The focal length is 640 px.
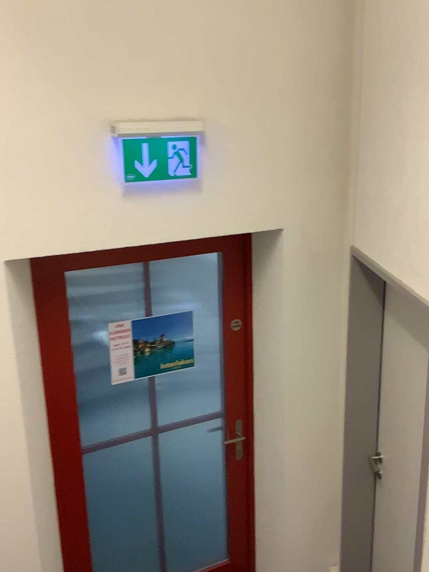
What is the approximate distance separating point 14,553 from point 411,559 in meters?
1.52

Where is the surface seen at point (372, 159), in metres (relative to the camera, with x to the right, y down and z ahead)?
(0.61, -0.49, 2.47)

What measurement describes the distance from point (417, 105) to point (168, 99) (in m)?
0.92

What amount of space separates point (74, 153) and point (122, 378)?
1.10 metres

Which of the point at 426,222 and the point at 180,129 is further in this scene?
the point at 180,129

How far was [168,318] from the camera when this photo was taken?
301 centimetres

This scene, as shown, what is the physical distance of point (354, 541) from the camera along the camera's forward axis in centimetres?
315

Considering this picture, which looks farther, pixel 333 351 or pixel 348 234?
pixel 333 351

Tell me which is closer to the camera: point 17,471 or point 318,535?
point 17,471

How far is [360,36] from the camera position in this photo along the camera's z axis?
2.56 metres

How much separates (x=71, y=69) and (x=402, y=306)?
5.00 feet

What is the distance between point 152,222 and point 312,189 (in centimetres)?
74

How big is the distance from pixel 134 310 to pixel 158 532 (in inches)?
46.7

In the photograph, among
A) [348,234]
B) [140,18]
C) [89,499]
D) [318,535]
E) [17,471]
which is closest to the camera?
[140,18]

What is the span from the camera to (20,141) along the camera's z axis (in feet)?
7.16

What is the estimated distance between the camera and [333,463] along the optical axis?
3.22 m

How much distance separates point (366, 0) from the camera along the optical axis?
248cm

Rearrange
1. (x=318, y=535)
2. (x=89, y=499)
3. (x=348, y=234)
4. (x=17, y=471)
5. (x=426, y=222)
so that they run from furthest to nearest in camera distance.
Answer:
(x=318, y=535) > (x=89, y=499) > (x=348, y=234) > (x=17, y=471) > (x=426, y=222)

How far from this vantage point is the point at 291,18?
8.31 feet

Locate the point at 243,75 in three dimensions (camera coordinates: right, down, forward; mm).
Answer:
(112, -820, 2496)

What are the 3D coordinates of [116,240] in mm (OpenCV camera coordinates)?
(-367, -170, 2418)

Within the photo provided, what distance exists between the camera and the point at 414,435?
2700 mm

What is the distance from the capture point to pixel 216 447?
10.8 feet
